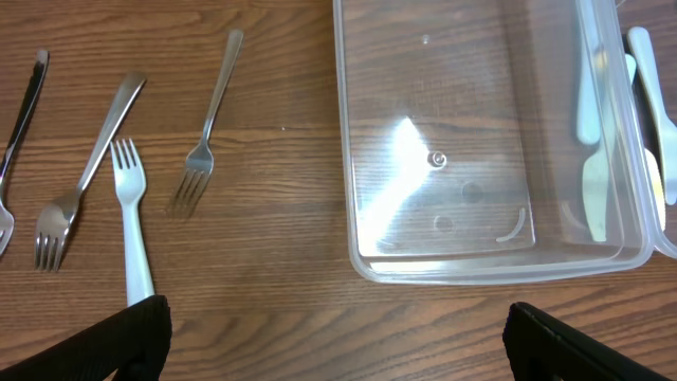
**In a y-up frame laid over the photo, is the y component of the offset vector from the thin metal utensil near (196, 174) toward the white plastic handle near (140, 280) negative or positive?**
negative

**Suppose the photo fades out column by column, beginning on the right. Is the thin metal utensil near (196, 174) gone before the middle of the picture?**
no

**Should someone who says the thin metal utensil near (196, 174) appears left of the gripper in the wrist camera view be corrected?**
no

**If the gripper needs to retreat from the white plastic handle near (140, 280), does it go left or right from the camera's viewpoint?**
right

